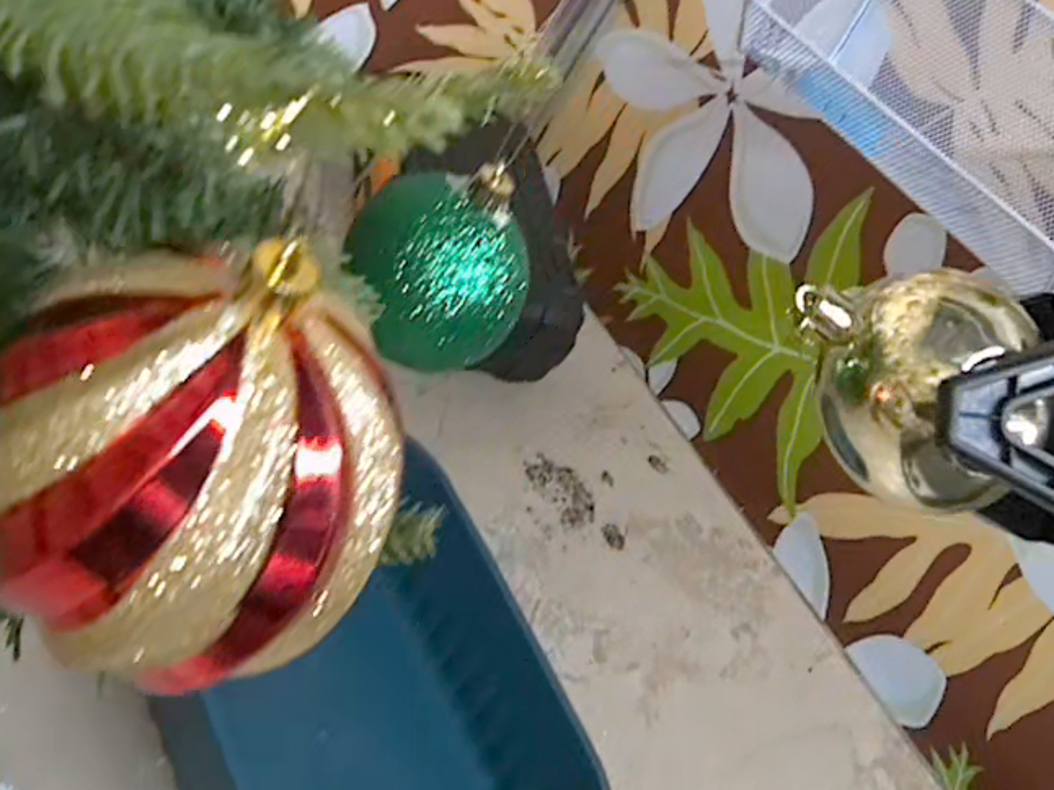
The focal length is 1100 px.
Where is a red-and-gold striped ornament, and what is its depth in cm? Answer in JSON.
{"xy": [183, 466], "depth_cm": 17.3}
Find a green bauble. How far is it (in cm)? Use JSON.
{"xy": [433, 247], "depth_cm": 31.7}
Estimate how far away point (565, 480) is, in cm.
73.3
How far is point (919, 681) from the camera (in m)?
0.82
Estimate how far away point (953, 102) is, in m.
0.77
